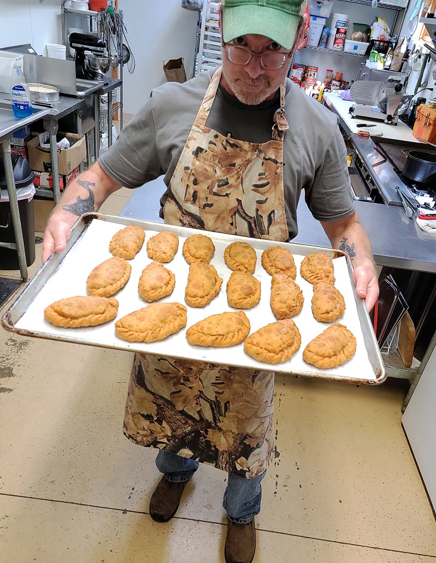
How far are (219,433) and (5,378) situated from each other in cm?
139

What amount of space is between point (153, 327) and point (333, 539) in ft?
4.33

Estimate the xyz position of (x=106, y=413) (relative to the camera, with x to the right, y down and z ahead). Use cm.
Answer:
(-57, 67, 211)

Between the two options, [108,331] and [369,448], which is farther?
[369,448]

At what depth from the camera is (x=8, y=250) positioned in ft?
9.99

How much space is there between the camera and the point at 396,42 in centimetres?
525

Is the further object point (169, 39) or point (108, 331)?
point (169, 39)

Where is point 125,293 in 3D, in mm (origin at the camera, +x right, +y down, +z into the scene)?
(-266, 36, 1211)

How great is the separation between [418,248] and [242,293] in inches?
43.3

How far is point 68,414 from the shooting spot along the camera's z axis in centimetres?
208

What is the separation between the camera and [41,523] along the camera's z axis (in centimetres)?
163

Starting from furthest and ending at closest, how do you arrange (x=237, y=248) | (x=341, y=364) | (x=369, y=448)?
(x=369, y=448) > (x=237, y=248) > (x=341, y=364)

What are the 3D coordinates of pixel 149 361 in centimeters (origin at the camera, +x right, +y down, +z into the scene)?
(-22, 26, 134)

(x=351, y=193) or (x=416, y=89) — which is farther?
(x=416, y=89)

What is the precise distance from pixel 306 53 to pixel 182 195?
5.38 meters

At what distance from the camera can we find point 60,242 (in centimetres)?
119

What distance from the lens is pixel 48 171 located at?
11.4ft

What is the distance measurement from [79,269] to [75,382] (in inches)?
48.6

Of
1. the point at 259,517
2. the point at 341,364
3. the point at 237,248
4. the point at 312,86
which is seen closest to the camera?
the point at 341,364

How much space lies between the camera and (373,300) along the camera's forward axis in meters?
1.21

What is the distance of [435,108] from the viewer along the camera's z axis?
3434mm

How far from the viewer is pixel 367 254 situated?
4.48 ft

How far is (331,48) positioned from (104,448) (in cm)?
532
